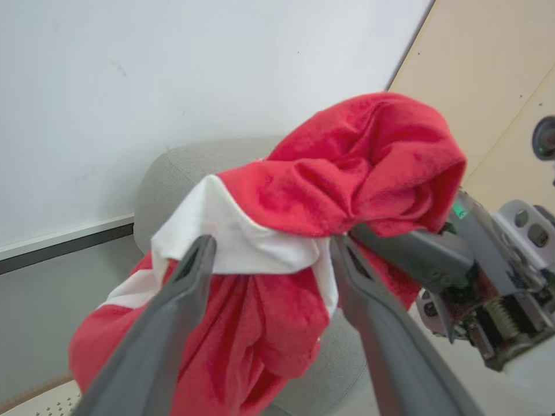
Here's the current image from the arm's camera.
**Question:** camera to the beige panel at x=501, y=81 distance pls
I need it in meters. Answer in JSON.
**Answer:** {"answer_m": 1.263}

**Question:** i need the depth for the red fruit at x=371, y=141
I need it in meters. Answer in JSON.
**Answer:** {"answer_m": null}

